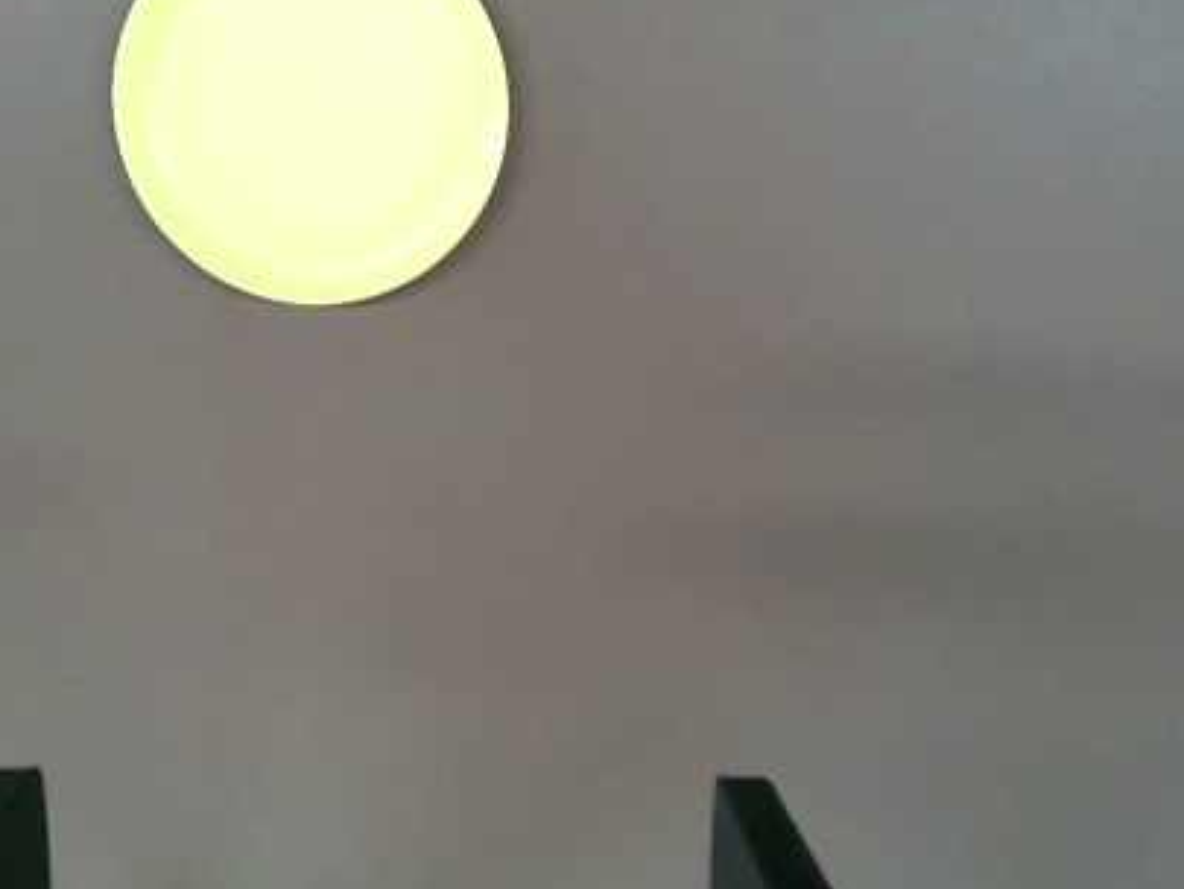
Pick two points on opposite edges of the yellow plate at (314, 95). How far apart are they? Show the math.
True size ≈ 18.4 cm
Opposite edges: (115, 100), (507, 100)
Size in the image = 507 − 115 = 392 px
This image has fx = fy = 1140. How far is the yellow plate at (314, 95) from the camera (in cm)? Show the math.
Depth = focal length × true size ÷ size in the image = 1140 × 18.4 ÷ 392 = 53.5 cm
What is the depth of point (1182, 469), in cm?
58.2
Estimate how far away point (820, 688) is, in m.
0.620
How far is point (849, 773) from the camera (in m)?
0.634
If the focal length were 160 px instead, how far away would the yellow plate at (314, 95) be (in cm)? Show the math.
Depth = focal length × true size ÷ size in the image = 160 × 18.4 ÷ 392 = 7.5 cm
